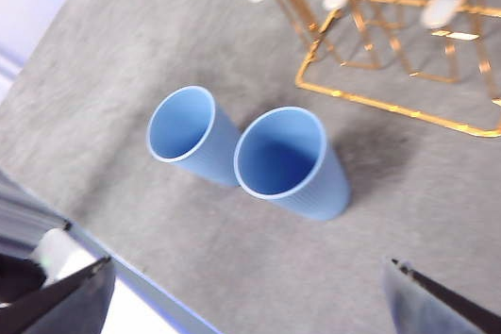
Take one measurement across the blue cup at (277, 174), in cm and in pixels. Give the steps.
Actual size ≈ 7.8 cm
Endpoints: (245, 189), (332, 150)
Size in the image = sqrt((332 - 245)^2 + (189 - 150)^2) = 95 px
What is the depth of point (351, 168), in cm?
43.5
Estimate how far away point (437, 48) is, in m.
0.43
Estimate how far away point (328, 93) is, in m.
0.48
